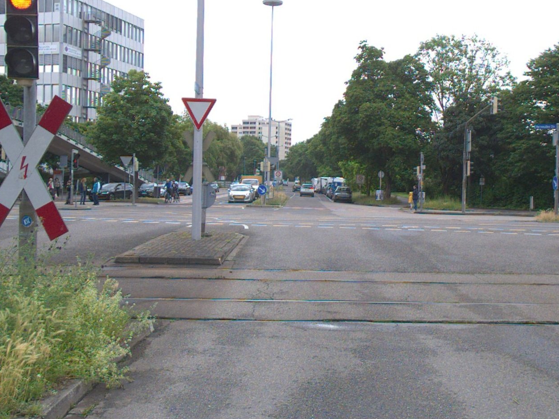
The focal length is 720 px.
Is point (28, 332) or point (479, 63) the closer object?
point (28, 332)

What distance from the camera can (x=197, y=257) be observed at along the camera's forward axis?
45.6 ft

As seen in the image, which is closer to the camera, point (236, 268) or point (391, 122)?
point (236, 268)

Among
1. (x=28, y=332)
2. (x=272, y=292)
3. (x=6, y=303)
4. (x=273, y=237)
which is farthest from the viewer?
(x=273, y=237)

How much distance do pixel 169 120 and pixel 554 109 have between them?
2761cm

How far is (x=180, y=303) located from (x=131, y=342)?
2.83 meters

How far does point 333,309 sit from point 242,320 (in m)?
1.32

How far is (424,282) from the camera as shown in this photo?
38.4 feet

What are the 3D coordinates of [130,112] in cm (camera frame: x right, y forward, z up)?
(-1032, 5029, 643)

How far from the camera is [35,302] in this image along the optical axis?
19.6 feet

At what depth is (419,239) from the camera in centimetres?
1849

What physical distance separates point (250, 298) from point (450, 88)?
59.9m

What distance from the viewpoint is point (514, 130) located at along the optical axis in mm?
55125

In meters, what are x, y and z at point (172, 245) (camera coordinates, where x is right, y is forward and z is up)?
(-2.30, 15.71, -0.75)

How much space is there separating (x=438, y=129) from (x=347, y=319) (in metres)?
60.3

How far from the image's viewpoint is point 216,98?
17.2 meters

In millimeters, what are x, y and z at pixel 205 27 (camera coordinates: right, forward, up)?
(-1771, 17166, 4147)

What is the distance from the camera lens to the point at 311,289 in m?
10.6

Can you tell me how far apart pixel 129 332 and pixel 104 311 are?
0.71 meters

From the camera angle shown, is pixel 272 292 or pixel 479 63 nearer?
pixel 272 292

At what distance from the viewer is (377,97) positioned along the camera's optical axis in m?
66.8

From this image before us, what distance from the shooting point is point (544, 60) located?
54.9 metres

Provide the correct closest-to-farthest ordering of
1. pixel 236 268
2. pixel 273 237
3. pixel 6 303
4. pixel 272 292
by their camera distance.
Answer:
pixel 6 303 < pixel 272 292 < pixel 236 268 < pixel 273 237
